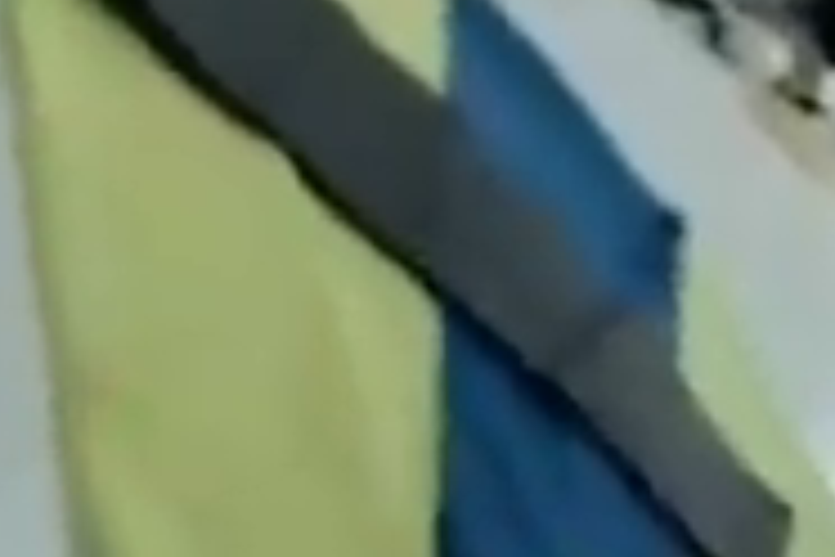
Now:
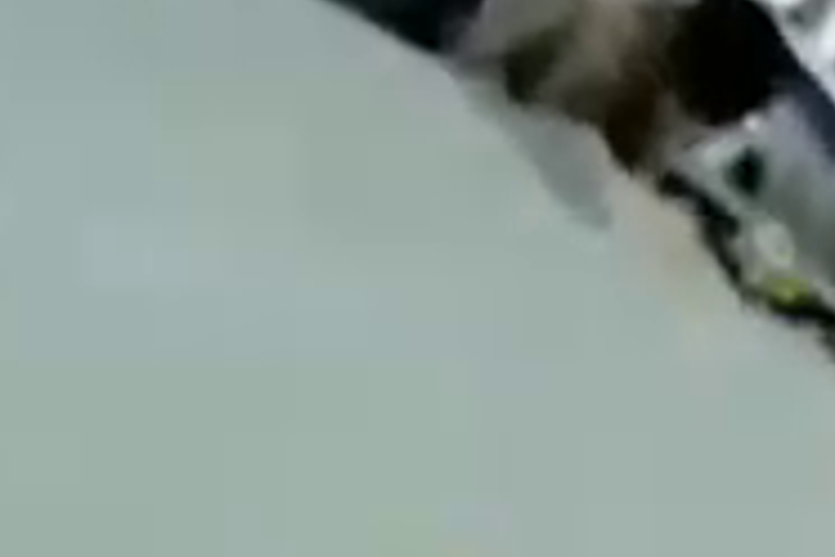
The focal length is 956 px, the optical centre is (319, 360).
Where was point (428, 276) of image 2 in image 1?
out of view
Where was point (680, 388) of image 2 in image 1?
out of view
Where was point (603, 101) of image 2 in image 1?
out of view
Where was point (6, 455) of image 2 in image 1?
out of view
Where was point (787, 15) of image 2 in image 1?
out of view
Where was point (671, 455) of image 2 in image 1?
out of view
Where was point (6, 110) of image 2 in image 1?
out of view
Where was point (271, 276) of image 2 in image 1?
out of view
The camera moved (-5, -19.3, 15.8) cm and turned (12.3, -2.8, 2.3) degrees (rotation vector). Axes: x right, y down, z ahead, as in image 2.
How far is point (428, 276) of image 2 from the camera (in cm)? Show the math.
In image 1: out of view, so can't triangulate
Estimated depth ≈ 50.2 cm
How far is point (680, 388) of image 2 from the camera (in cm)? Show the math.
In image 1: out of view, so can't triangulate
Estimated depth ≈ 63.1 cm
